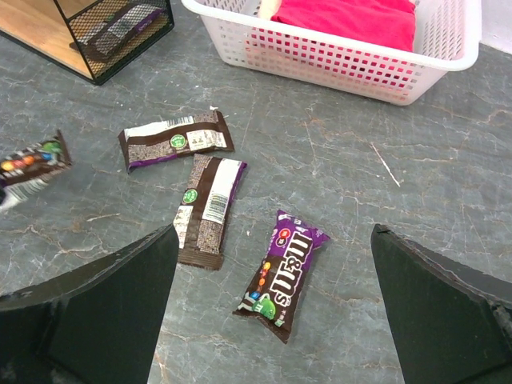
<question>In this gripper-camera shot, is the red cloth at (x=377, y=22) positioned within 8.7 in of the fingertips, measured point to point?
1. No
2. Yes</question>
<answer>1</answer>
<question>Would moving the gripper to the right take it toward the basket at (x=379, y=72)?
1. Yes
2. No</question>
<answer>1</answer>
